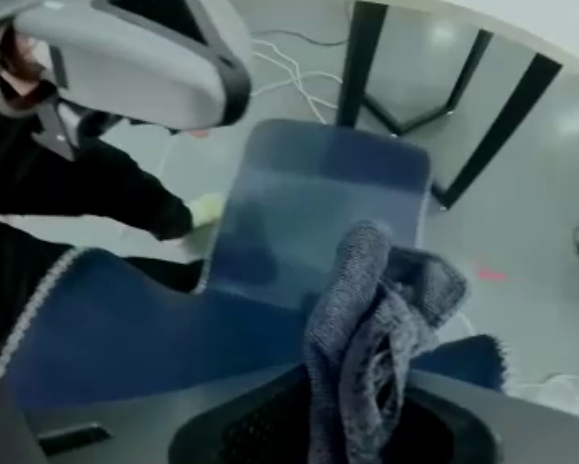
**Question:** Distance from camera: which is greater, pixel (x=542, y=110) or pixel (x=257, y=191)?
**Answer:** Pixel (x=542, y=110)

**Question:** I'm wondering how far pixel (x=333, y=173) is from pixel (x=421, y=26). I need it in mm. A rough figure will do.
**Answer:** Around 1344 millimetres

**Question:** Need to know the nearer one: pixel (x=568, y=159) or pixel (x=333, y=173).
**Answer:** Pixel (x=333, y=173)

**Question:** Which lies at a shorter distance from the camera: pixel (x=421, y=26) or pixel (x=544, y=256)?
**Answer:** Pixel (x=544, y=256)

